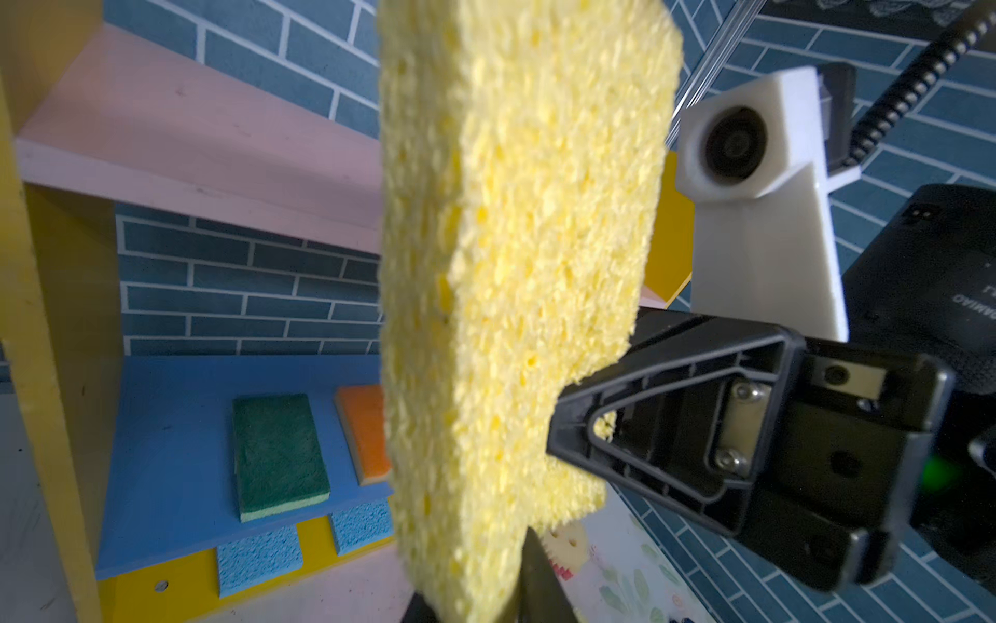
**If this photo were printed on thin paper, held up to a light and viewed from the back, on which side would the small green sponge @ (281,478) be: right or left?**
Right.

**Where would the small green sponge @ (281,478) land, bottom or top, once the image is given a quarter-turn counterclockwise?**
Bottom.

